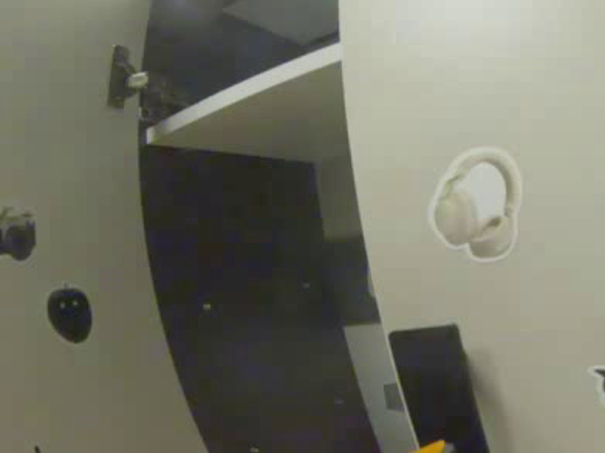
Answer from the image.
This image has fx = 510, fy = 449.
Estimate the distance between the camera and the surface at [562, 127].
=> 17.8 cm.
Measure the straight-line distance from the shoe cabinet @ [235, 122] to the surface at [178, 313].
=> 18.2 cm.
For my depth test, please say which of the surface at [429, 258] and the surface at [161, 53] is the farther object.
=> The surface at [161, 53].
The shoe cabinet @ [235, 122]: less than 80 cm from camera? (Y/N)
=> Y.
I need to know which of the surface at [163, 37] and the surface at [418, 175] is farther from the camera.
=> The surface at [163, 37].
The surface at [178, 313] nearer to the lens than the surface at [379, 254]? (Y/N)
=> N.
